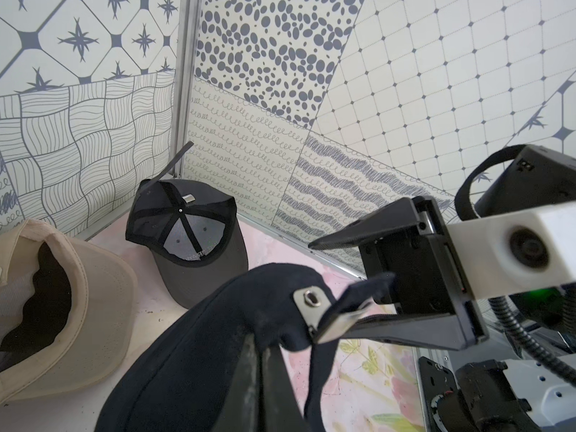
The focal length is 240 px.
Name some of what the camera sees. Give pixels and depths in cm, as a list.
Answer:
- beige cap (14, 306): 31.4 cm
- black cap (189, 239): 54.0 cm
- silver buckle (311, 299): 10.4 cm

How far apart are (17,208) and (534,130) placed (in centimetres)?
88.1

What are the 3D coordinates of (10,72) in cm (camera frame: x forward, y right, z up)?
(25.6, -34.0, 16.5)

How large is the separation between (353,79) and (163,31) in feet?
1.320

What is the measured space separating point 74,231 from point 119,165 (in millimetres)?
155

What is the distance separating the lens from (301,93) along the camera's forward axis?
54.5cm

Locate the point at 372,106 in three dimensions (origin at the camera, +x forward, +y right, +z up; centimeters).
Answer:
(52.6, 17.2, 21.6)

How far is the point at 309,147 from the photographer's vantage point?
23.71 inches

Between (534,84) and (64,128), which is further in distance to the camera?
(534,84)

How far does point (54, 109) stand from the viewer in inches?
12.67

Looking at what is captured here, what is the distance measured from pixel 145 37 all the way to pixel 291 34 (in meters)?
0.287

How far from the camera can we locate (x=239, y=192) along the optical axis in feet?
2.378

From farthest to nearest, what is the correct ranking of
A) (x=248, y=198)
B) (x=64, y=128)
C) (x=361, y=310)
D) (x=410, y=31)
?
1. (x=248, y=198)
2. (x=410, y=31)
3. (x=64, y=128)
4. (x=361, y=310)

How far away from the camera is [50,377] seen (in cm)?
26.4

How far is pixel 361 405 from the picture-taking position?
0.442 m

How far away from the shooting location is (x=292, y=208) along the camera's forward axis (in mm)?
708

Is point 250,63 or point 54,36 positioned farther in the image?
point 250,63

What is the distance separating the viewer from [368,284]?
0.398 ft
